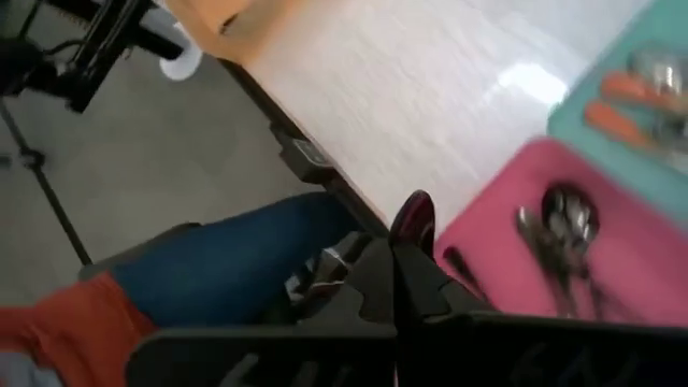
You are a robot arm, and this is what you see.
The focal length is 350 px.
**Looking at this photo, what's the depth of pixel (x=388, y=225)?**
~39.6 centimeters

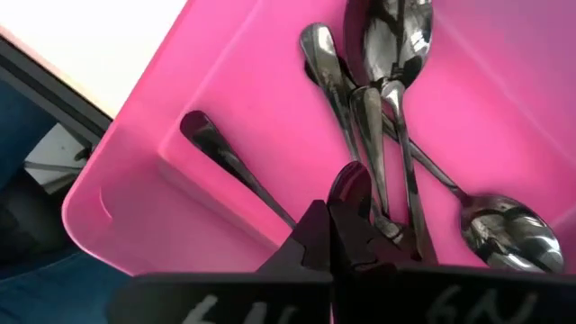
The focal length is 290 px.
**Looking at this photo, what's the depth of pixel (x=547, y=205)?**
~19.0 centimeters

